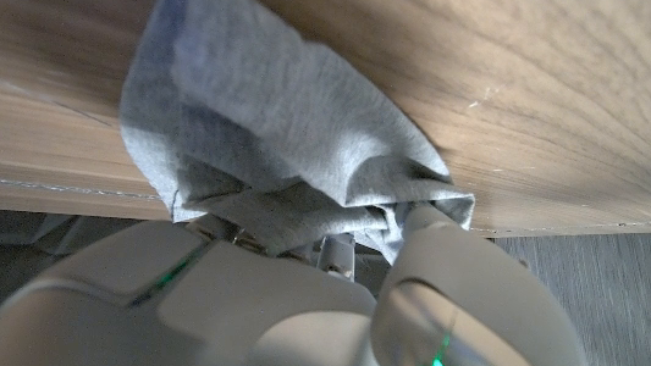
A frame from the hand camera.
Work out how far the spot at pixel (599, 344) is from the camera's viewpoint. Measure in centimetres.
Estimated at 150.9 cm.
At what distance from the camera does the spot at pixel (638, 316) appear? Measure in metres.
Estimated at 1.433 m.
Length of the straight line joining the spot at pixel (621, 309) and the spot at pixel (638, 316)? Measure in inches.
Looks like 2.4 in.
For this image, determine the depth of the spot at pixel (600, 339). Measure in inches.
It's roughly 59.4 in from the lens.
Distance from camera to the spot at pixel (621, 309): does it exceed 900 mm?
yep
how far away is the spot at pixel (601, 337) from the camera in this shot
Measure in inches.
Estimated at 59.3 in.
